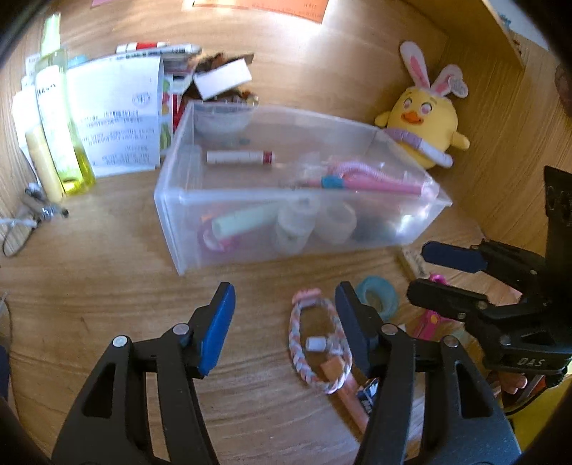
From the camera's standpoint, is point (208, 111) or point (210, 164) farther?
point (210, 164)

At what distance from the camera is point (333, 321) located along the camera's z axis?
150 millimetres

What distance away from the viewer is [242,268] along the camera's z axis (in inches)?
6.65

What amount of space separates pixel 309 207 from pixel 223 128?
0.159m

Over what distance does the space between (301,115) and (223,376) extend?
0.867 ft

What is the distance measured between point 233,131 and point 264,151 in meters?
0.048

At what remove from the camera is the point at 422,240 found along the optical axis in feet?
0.801

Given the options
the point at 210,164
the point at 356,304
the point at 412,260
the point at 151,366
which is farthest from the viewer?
the point at 210,164

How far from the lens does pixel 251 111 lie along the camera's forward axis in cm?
21.5

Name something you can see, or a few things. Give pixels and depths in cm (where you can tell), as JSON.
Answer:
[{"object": "braided pastel bracelet", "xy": [322, 343]}, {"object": "teal tape roll", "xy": [377, 295], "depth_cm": 16.7}, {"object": "clear plastic box", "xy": [200, 215]}, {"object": "printed sheet", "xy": [114, 114], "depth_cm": 15.0}]

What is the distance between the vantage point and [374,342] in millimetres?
69

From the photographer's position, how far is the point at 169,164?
111mm

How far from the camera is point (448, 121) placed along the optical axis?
28.8 cm

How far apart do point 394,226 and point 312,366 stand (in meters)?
0.143

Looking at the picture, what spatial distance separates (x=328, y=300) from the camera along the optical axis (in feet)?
0.506

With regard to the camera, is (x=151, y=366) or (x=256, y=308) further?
(x=256, y=308)

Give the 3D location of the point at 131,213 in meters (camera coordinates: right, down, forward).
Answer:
(-0.151, -0.019, 0.175)

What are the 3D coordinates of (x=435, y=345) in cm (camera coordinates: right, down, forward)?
(5.9, 4.4, 6.3)
